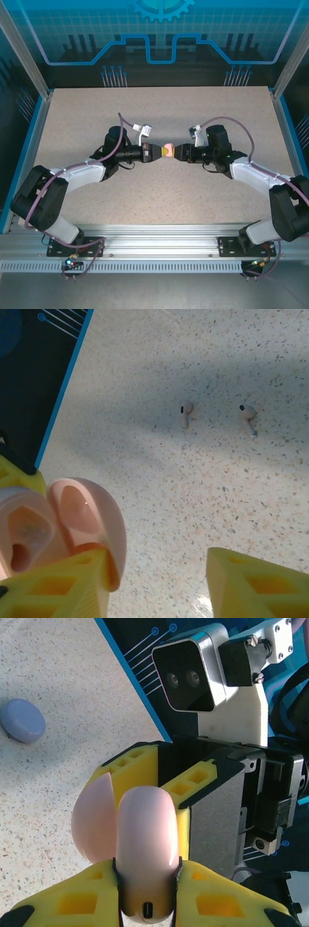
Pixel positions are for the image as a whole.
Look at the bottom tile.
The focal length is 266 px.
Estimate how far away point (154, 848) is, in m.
0.08
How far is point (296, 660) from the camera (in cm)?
54.2
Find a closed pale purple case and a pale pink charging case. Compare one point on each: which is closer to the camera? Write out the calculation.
Closed pale purple case: at (22, 720), depth ≈ 27.7 cm
Pale pink charging case: at (144, 829), depth ≈ 8.0 cm
Depths: 8.0 < 27.7
Closer: pale pink charging case
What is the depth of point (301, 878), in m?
0.38
